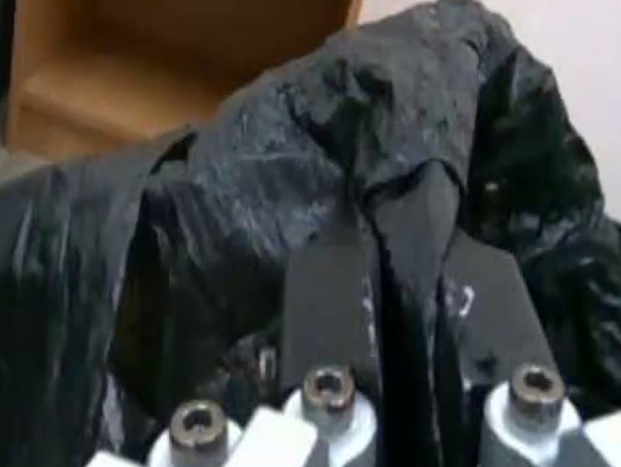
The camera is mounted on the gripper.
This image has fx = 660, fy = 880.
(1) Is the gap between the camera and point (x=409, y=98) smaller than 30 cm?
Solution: yes
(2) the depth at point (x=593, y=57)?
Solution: 113.9 cm
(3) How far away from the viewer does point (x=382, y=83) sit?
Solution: 14.1 cm
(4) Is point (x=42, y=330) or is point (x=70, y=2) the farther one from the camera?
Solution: point (x=70, y=2)
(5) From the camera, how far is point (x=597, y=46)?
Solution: 113.2 cm
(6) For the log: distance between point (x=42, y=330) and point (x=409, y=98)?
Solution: 8.8 cm
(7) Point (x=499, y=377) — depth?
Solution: 9.1 cm
